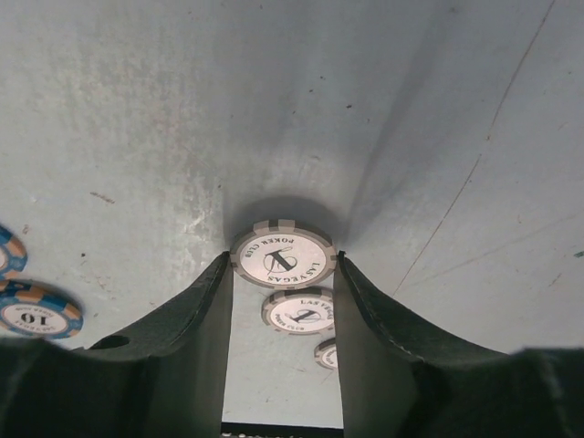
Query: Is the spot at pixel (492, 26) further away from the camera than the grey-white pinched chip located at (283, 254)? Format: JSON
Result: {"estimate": false}
